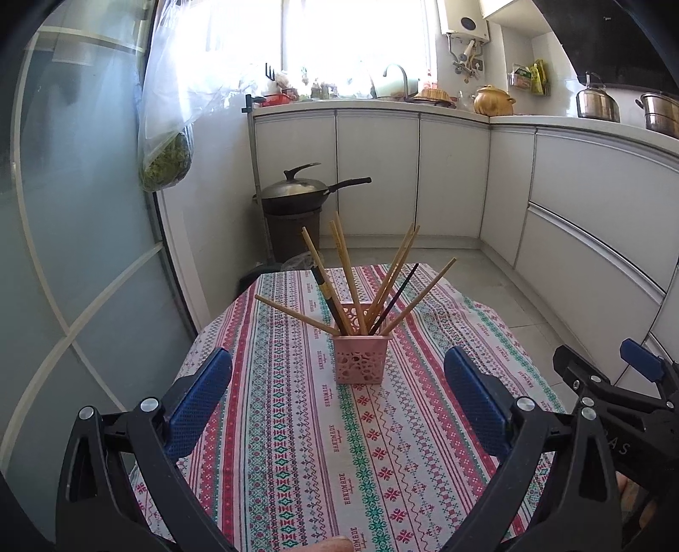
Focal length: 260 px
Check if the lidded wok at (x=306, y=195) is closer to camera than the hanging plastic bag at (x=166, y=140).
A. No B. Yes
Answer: A. No
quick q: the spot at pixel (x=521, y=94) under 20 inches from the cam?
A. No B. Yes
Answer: A. No
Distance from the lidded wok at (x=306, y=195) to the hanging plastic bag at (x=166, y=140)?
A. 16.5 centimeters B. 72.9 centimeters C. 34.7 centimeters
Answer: B. 72.9 centimeters
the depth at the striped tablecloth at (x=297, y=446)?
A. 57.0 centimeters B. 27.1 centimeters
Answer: B. 27.1 centimeters
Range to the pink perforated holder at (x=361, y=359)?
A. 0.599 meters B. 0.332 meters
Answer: B. 0.332 meters
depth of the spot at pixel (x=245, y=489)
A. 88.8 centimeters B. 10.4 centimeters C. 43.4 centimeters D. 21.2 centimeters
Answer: D. 21.2 centimeters
